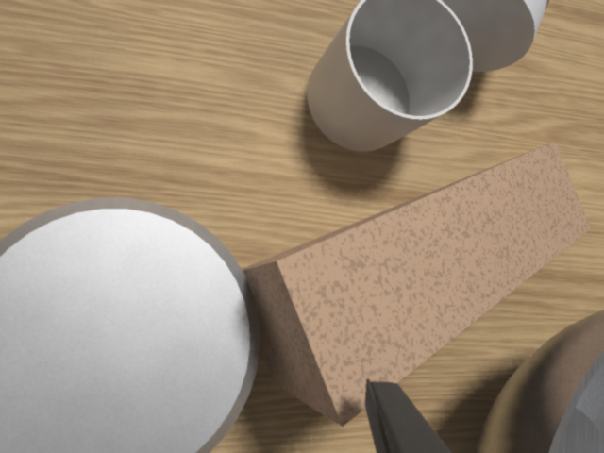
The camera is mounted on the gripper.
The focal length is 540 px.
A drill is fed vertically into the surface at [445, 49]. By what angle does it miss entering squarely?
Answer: 89 degrees
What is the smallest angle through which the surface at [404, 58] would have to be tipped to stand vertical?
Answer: 2 degrees
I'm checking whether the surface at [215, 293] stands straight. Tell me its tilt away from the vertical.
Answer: 90 degrees
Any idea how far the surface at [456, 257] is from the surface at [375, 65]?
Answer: 9.0 centimetres
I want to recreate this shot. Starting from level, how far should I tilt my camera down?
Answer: 71 degrees
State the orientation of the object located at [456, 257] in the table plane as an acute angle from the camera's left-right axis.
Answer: 23 degrees
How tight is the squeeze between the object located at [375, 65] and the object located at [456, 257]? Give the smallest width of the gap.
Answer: 2.3 centimetres
